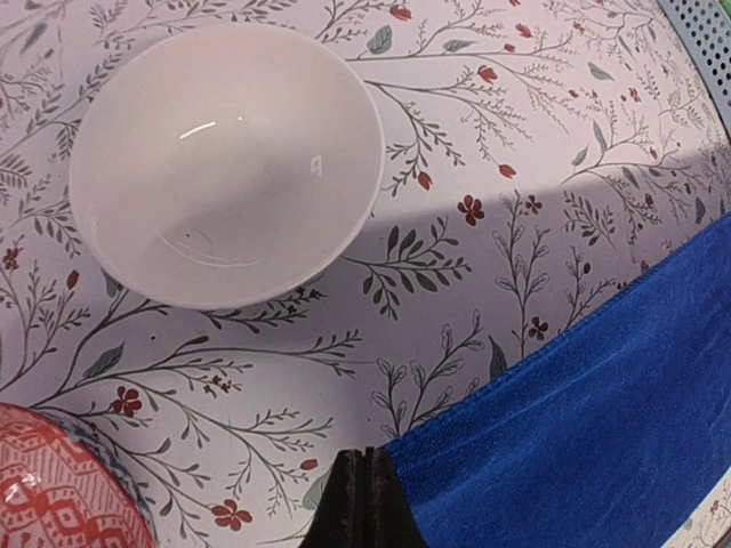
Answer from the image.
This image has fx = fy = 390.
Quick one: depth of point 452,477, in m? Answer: about 0.179 m
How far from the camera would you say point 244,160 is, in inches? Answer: about 7.1 in
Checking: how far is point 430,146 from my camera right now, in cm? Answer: about 21.4 cm
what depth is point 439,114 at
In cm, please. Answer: about 22.0 cm
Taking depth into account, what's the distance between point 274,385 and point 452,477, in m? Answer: about 0.104 m
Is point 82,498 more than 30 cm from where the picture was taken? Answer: nope
